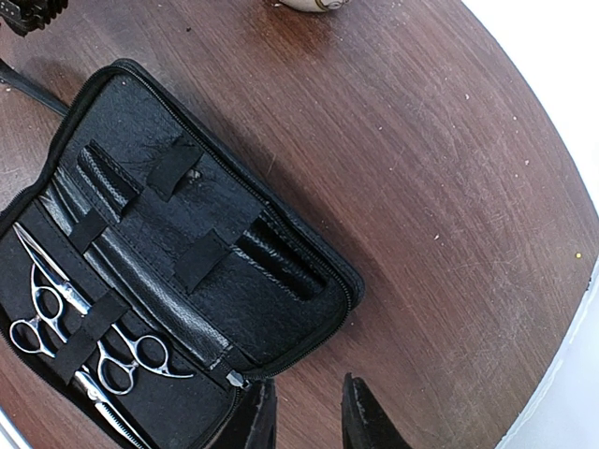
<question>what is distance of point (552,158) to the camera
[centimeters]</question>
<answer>33.9 cm</answer>
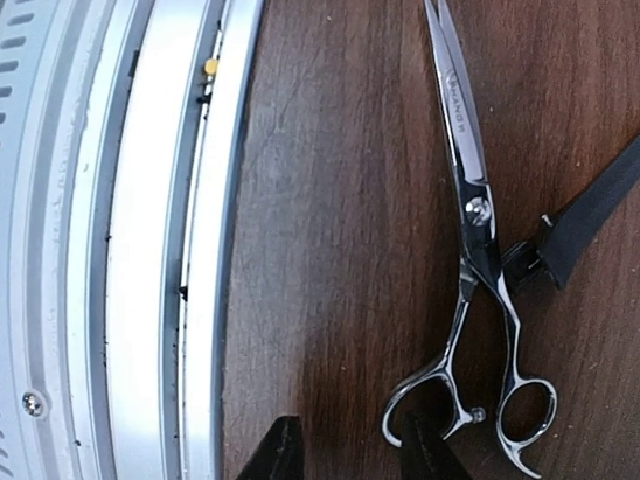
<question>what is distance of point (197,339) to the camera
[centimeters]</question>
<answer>11.8 cm</answer>
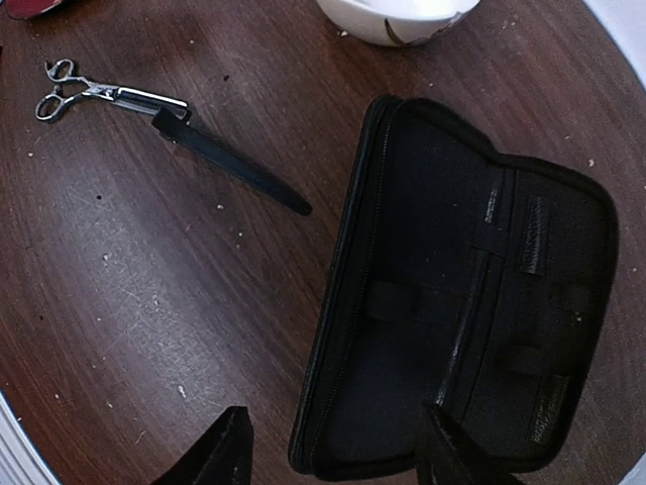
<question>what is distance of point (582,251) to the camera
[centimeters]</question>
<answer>20.0 cm</answer>
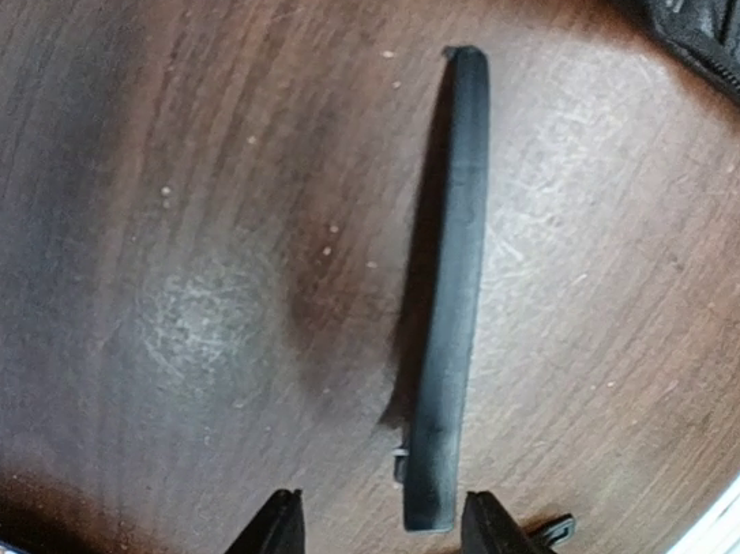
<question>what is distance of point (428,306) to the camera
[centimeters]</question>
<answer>10.9 cm</answer>
